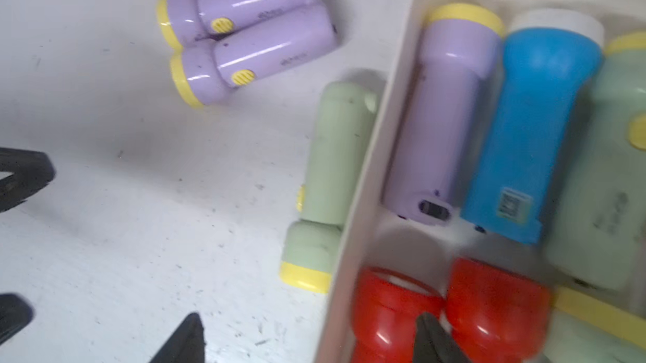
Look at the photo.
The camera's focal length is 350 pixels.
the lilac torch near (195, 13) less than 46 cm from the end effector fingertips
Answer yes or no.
Yes

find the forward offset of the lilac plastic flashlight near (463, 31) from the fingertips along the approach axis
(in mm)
142 mm

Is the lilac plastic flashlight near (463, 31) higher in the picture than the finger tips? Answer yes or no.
Yes

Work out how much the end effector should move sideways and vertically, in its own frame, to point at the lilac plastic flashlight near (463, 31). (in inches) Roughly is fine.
Right: 3 in; up: 2 in

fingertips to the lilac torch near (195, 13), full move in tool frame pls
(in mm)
Left: 91 mm; up: 42 mm; forward: 218 mm

